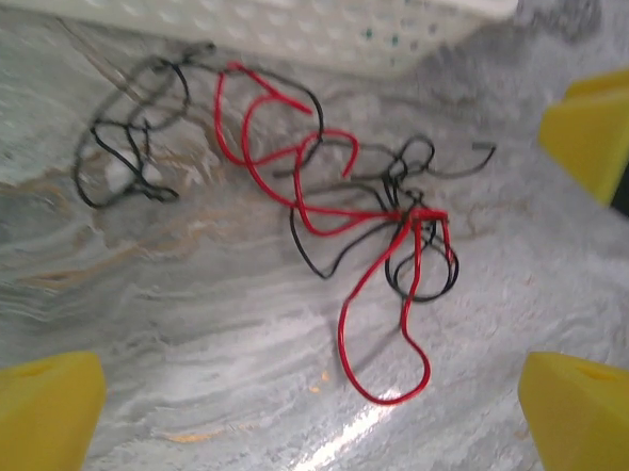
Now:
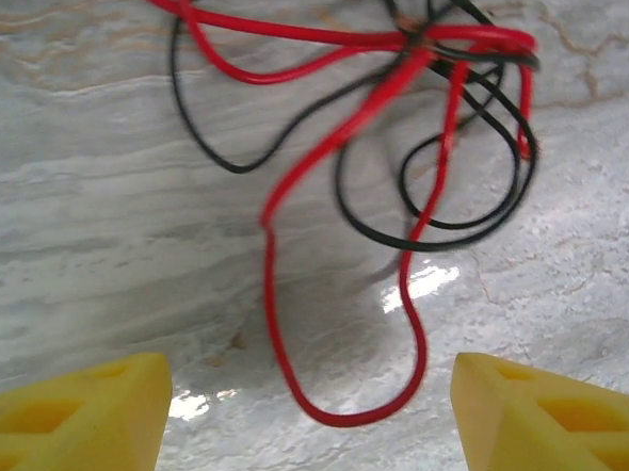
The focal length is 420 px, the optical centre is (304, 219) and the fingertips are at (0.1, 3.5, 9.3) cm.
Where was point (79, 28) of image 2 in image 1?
[243, 215]
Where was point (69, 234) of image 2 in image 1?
[240, 318]
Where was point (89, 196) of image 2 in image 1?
[249, 297]
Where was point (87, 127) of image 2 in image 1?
[248, 261]
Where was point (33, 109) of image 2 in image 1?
[223, 254]
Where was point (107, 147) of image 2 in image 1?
[257, 271]
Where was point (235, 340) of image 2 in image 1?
[323, 375]
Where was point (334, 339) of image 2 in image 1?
[374, 370]
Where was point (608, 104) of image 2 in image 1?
[482, 237]
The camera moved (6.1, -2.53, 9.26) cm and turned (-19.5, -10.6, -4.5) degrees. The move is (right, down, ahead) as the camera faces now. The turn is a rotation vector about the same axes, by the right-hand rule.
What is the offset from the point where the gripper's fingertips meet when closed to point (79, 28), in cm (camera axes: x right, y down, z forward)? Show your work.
In image 1: (243, 215)
Lens distortion: small
Without the rotation = (243, 215) rotated by (19.5, 10.6, 4.5) degrees = (327, 64)
Disparity in x = 327 - 79 = 248 px
Pixels from centre = 327 - 304 = 23 px
Depth = (focal length * move right - pixels from centre * move ahead) / disparity = (420 * 6.1 - 23 * 9.26) / 248 = (2562 - 212.98) / 248 = 2349.02 / 248 = 9.5 cm
Right of the camera: about -5.2 cm
Down from the camera: about -4.4 cm
Offset = (right, down, depth) - fingertips = (-5.2, -4.4, 9.5) - (0.1, 3.5, 9.3) = (-5.3, -7.9, 0.2) cm
Between the fingers? no
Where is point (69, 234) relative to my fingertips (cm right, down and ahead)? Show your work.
In image 1: (240, 318)
Lens distortion: small
Without the rotation = (240, 318) rotated by (19.5, 10.6, 4.5) degrees = (318, 170)
Disparity in x = 318 - 69 = 249 px
Pixels from centre = 318 - 304 = 14 px
Depth = (focal length * move right - pixels from centre * move ahead) / disparity = (420 * 6.1 - 14 * 9.26) / 249 = (2562 - 129.64) / 249 = 2432.36 / 249 = 9.8 cm
Right of the camera = (x - centre x) * depth / focal length = (69 - 304) * 9.8 / 420 = -5.5 cm
Down from the camera = (y - centre y) * depth / focal length = (234 - 219) * 9.8 / 420 = 0.3 cm
Offset = (right, down, depth) - fingertips = (-5.5, 0.3, 9.8) - (0.1, 3.5, 9.3) = (-5.6, -3.2, 0.5) cm
Between the fingers? no
